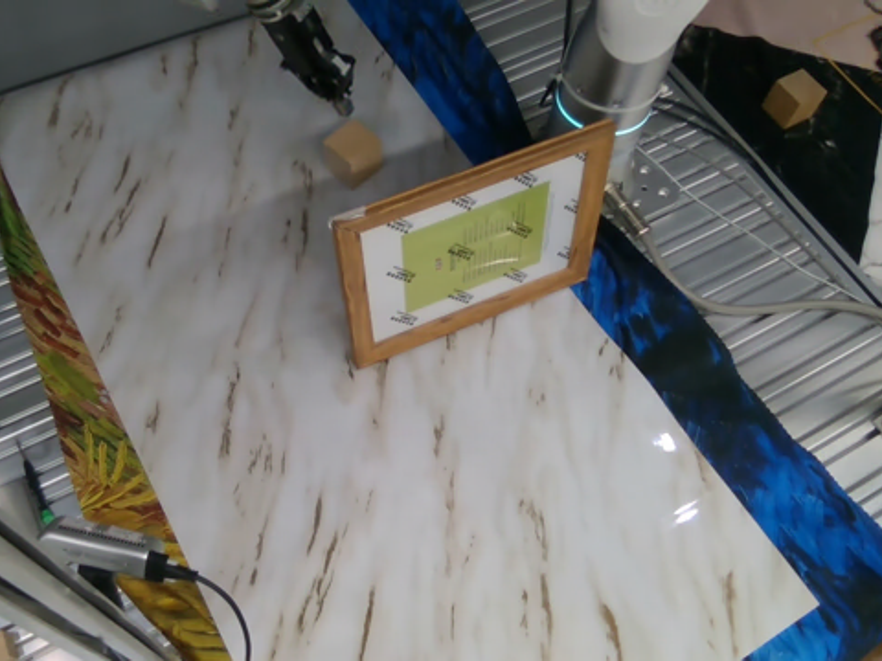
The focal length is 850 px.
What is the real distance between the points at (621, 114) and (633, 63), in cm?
8.4
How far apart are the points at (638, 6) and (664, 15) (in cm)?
3.1
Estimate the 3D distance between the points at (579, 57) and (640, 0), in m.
0.128
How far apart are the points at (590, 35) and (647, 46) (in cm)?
6.7
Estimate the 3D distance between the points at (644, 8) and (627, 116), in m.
0.174
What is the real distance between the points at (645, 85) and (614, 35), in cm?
9.3
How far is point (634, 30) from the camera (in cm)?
92.5
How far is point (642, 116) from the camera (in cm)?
106.6
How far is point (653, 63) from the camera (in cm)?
97.3
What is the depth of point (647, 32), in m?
0.925
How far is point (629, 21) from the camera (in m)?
0.914
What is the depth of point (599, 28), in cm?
94.8
